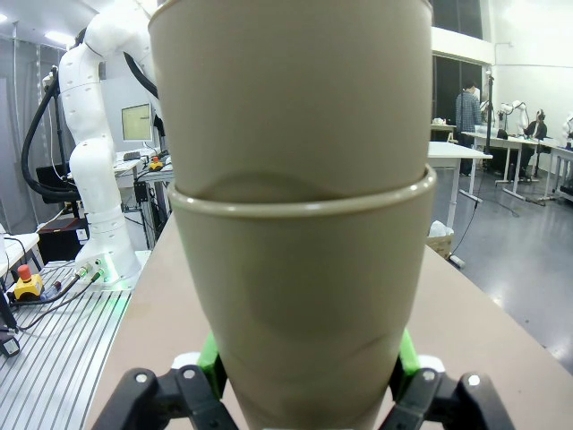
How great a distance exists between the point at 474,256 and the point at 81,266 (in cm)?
274.3

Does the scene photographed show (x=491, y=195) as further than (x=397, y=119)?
Yes

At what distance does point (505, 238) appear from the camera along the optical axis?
8.764 feet

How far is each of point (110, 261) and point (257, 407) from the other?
84.1cm

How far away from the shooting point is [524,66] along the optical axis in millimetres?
4010

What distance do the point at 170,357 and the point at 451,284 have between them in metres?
0.477

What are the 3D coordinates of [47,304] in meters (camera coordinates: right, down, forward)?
(-0.657, 0.219, 0.697)

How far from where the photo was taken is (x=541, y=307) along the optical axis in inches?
65.73

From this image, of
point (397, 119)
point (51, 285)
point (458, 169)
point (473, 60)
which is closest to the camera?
point (397, 119)

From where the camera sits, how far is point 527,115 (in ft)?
13.874

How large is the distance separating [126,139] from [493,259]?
3.647 meters

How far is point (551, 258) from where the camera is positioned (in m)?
2.234

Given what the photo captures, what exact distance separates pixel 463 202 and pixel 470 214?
0.422 metres

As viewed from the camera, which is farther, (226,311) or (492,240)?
(492,240)

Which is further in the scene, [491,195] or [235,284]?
[491,195]

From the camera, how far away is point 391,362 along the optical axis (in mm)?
92

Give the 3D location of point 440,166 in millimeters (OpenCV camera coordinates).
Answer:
(1009, -381, 1922)

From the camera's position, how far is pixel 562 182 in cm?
391.6

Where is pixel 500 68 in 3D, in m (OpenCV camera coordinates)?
(3.978, -2.895, 4.547)

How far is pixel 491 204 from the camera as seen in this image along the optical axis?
357.3 centimetres

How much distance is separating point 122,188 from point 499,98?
6.196 metres

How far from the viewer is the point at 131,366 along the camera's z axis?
366 mm

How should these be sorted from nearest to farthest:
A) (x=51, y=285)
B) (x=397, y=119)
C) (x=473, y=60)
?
(x=397, y=119) → (x=51, y=285) → (x=473, y=60)
